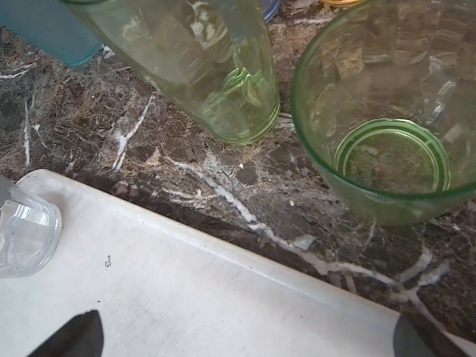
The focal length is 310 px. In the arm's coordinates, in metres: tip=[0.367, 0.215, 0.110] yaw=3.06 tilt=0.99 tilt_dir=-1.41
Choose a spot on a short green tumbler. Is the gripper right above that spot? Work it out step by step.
Short green tumbler: at (419, 106)
Where the gripper would land: (301, 330)
Gap right in the image ~ 0.080 m
Gap up in the image ~ 0.106 m
Image right, in the arm's axes = (cos(yaw), sin(yaw)) = (cos(3.06), sin(3.06)) = (-0.997, 0.082)
Image up, in the arm's axes = (-sin(yaw), cos(yaw)) = (-0.082, -0.997)
Move = gap right * image right + gap up * image up = 0.080 * (-0.997, 0.082) + 0.106 * (-0.082, -0.997) = (-0.088, -0.099) m
Target = tip + move = (0.367, 0.215) + (-0.088, -0.099) = (0.279, 0.116) m
Length of the move = sqrt((-0.088)**2 + (-0.099)**2) = 0.132 m
Lined up (within 0.02 m)? 0.132 >= 0.02, so no
